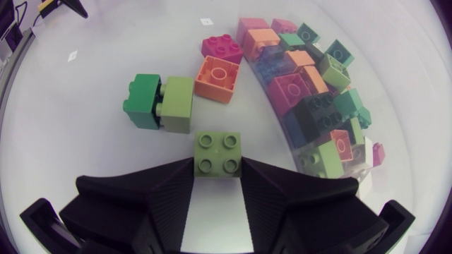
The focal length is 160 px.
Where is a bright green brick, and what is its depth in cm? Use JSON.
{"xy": [217, 144], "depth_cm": 10.5}
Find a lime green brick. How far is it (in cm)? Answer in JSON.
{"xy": [333, 70], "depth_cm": 6.8}
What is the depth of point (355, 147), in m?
0.06
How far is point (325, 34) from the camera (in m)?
0.06
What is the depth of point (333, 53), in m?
0.06
